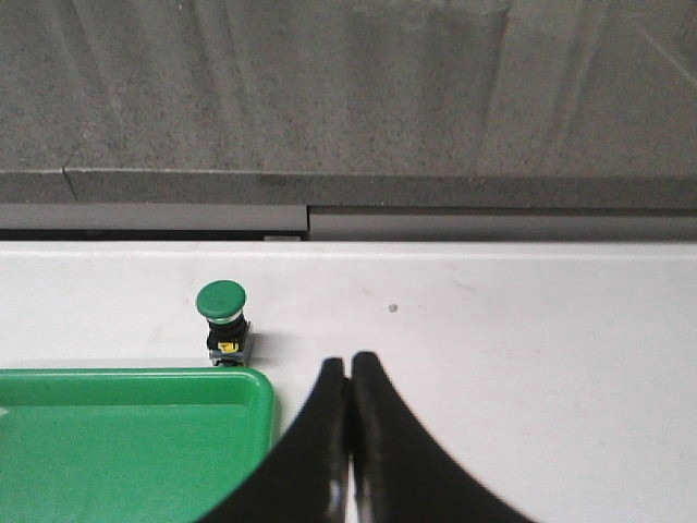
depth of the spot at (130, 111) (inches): 23.0
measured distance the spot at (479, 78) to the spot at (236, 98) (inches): 11.5
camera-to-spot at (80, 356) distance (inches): 18.6
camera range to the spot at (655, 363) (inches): 18.8
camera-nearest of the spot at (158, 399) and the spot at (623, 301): spot at (158, 399)
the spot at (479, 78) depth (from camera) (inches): 25.8
